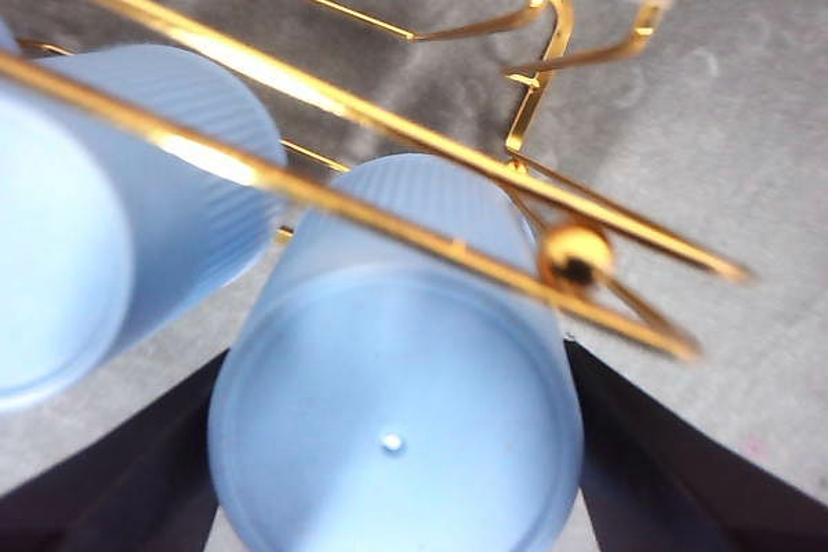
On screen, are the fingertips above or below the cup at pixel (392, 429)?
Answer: above
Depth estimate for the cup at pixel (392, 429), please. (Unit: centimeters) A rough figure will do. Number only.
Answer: 9
